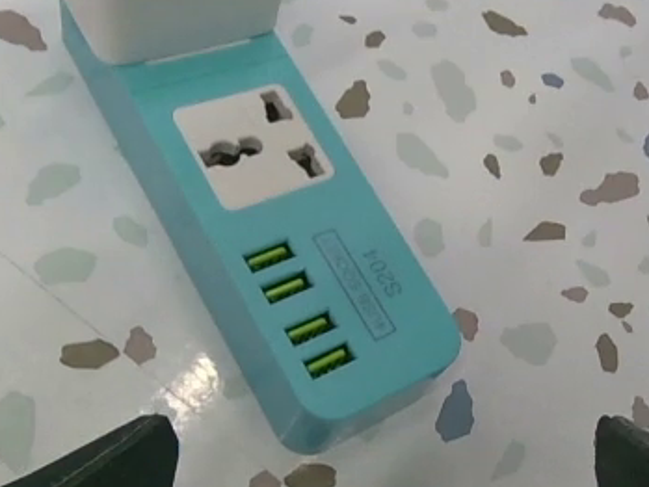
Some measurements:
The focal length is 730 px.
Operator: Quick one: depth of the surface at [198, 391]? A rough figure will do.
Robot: 20 cm
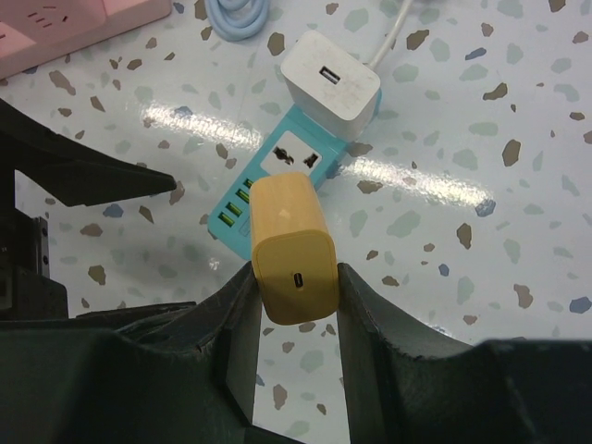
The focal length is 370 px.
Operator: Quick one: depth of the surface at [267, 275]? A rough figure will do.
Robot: 12 cm
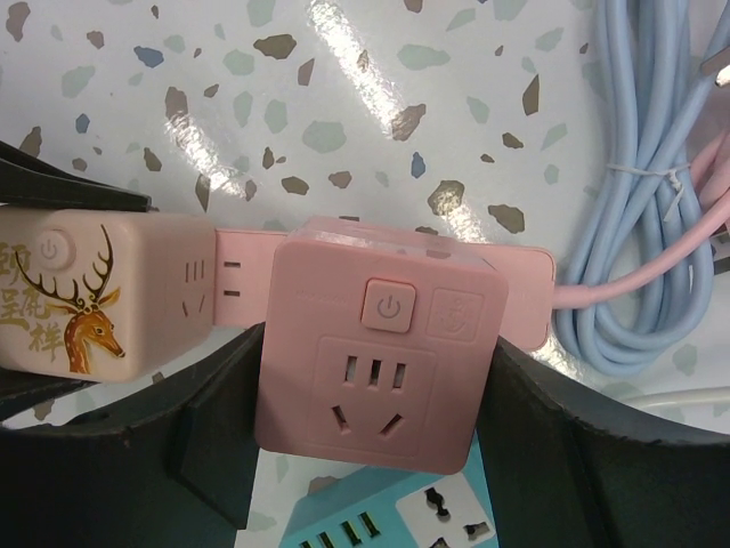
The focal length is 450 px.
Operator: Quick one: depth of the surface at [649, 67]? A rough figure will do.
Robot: 18 cm
